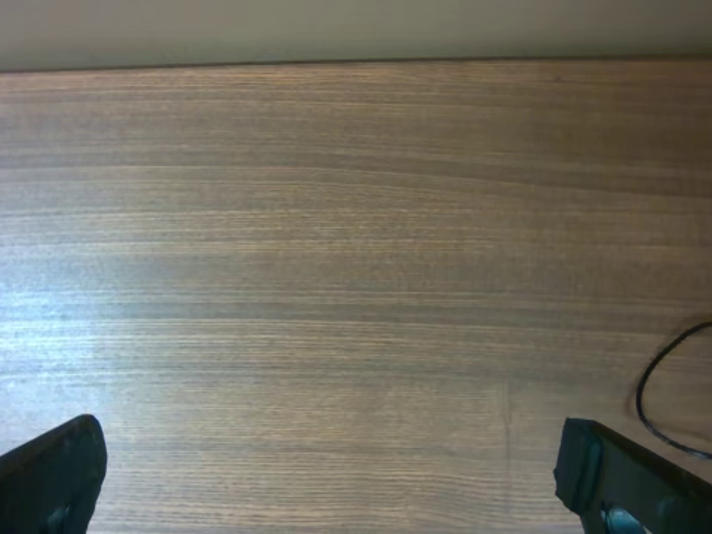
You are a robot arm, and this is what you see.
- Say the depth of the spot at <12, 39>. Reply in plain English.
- Estimated at 0.409 m.
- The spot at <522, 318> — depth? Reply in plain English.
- I'd estimate 0.389 m.
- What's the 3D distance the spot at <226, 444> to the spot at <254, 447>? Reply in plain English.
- approx 0.022 m
